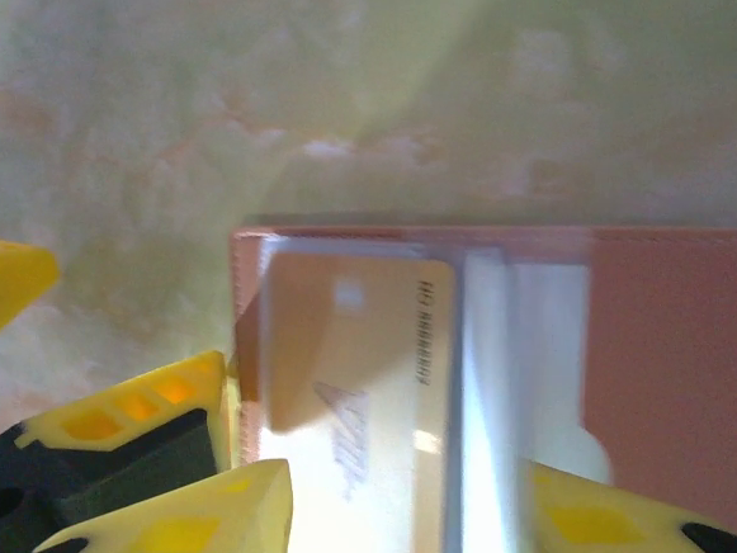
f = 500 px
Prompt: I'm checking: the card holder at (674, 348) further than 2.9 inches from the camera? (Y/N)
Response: Y

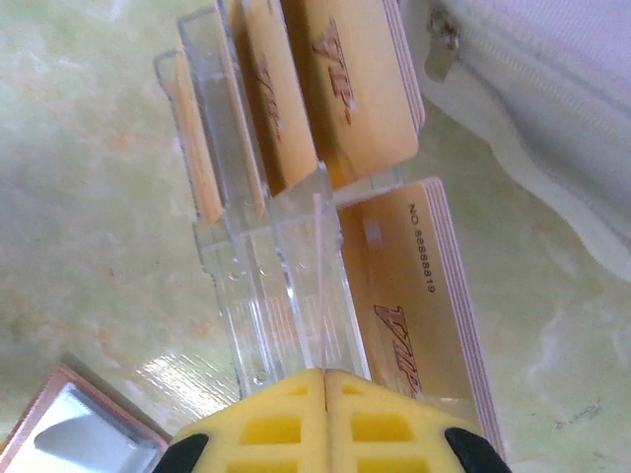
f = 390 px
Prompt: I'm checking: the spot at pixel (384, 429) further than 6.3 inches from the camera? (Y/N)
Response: N

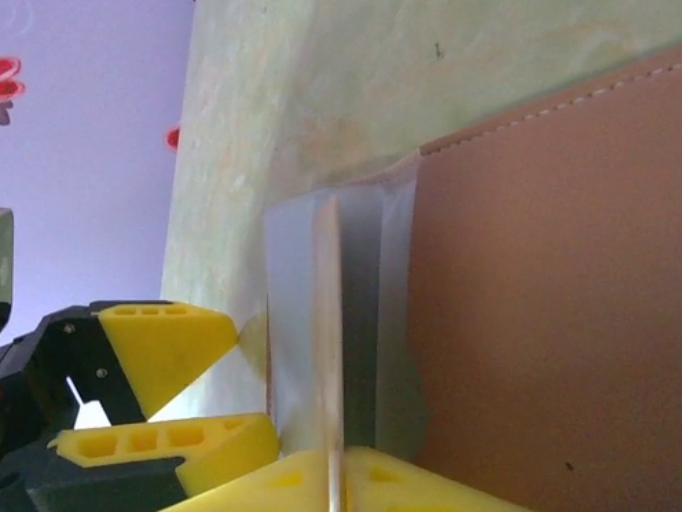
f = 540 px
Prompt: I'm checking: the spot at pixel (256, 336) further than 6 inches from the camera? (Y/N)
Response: Y

